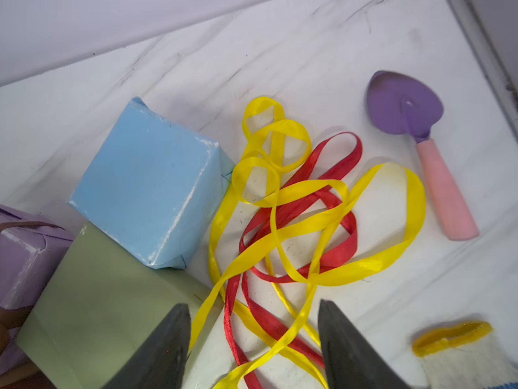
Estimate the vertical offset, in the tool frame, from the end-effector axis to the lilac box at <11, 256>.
7.6 centimetres down

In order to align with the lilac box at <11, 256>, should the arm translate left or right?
Left

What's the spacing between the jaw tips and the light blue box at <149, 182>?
17.8 centimetres

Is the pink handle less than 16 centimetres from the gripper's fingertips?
No

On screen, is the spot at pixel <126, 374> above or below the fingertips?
Below

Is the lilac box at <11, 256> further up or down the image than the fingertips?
Up

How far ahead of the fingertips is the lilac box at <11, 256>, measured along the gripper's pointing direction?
11.5 centimetres

